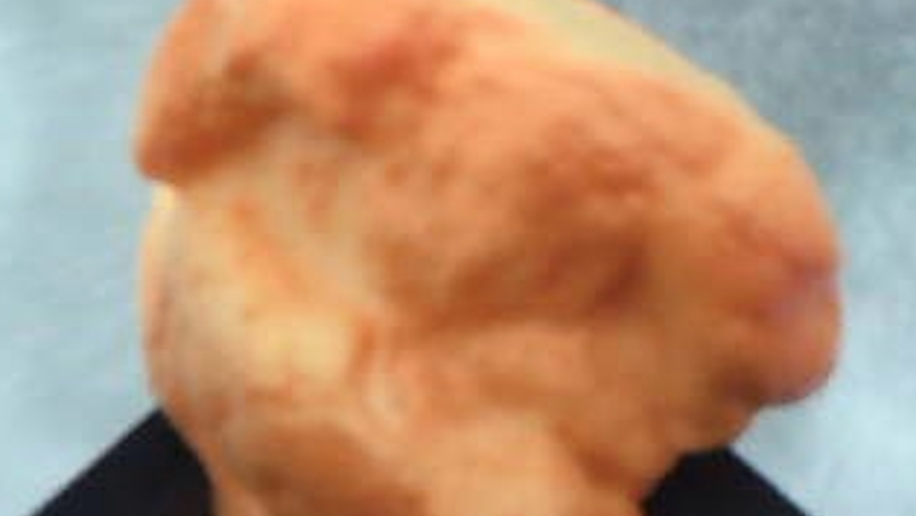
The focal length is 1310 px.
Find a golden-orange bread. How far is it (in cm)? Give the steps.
Location: (485, 260)
Edges: (149, 79), (681, 454)
Apparent size = sqrt((681 - 149)^2 + (454 - 79)^2) = 651 px
Actual size: about 4.3 cm
Depth = focal length * actual size / apparent size = 1310 * 4.3 / 651 = 8.7 cm
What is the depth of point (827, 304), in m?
0.085
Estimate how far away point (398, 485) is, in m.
0.077
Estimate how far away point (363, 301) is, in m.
0.081
